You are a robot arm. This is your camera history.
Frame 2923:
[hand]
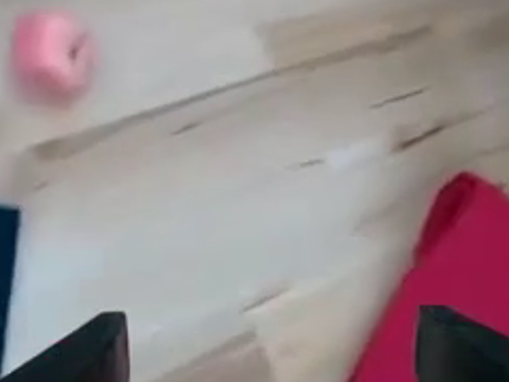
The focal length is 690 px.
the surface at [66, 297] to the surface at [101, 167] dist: 0.056 m
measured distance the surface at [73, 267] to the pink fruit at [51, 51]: 0.084 m
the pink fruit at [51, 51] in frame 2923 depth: 0.259 m
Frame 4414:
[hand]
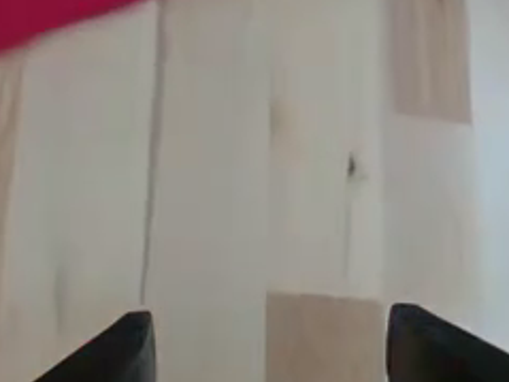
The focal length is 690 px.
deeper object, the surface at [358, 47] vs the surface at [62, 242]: the surface at [358, 47]
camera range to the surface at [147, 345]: 0.091 m
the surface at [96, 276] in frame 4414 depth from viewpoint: 0.218 m
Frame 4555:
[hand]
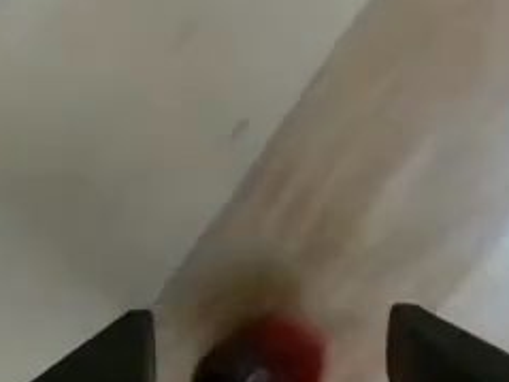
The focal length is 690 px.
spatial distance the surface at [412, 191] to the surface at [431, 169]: 0.005 m
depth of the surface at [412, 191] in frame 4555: 0.117 m
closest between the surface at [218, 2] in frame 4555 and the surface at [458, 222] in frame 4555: the surface at [218, 2] in frame 4555
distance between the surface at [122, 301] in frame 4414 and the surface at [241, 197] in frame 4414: 0.056 m
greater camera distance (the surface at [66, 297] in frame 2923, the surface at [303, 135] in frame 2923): the surface at [303, 135] in frame 2923
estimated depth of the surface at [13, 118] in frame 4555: 0.097 m
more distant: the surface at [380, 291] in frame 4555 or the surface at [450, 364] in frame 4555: the surface at [380, 291] in frame 4555
